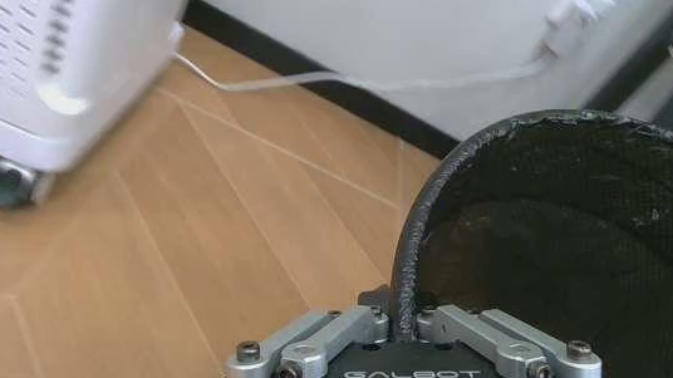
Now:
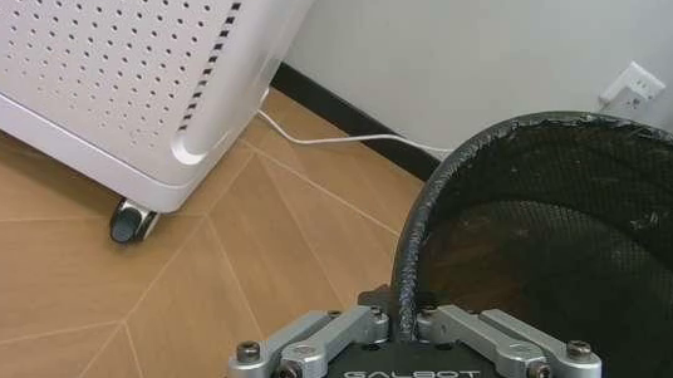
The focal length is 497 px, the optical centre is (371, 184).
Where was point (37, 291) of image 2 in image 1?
out of view
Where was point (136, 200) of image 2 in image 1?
[13, 158]
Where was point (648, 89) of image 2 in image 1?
[596, 6]
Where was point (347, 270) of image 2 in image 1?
[282, 221]
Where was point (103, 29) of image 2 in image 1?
out of view
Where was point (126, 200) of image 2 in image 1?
[0, 158]
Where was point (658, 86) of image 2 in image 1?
[606, 2]
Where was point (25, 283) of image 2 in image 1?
out of view
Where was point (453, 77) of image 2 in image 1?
[390, 6]
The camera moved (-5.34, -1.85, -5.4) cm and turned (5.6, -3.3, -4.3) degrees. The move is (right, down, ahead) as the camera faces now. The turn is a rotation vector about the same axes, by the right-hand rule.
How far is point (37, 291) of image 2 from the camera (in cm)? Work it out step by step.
Same point in image 1: out of view, so can't triangulate
Depth by eye ≈ 47.5 cm
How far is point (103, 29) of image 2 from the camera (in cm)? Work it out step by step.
Same point in image 1: out of view, so can't triangulate
Depth by eye ≈ 44.7 cm
